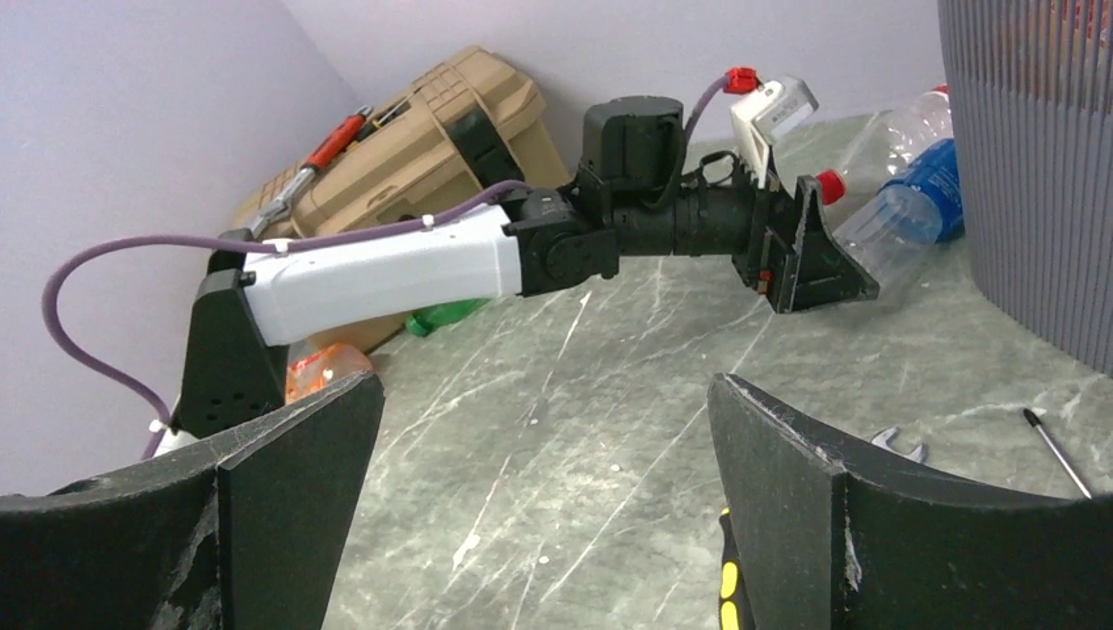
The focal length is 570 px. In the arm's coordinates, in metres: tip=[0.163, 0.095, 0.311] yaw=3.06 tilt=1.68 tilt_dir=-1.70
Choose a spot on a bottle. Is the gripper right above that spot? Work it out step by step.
Bottle: pixel (910, 217)
Spot straight below the gripper: below the picture
Error right in the picture: about 0.187 m
Error up in the picture: about 0.296 m
Picture right, in the arm's axes = (cos(yaw), sin(yaw)) = (cos(3.06), sin(3.06)) = (-0.997, 0.082)
Picture up, in the arm's axes = (-sin(yaw), cos(yaw)) = (-0.082, -0.997)
Move = error right * picture right + error up * picture up = 0.187 * (-0.997, 0.082) + 0.296 * (-0.082, -0.997) = (-0.211, -0.280) m
New position = tip + move = (0.163, 0.095) + (-0.211, -0.280) = (-0.048, -0.185) m
Distance to move = sqrt((-0.211)^2 + (-0.280)^2) = 0.351 m
Lined up (within 0.02 m)? 0.351 >= 0.02, so no
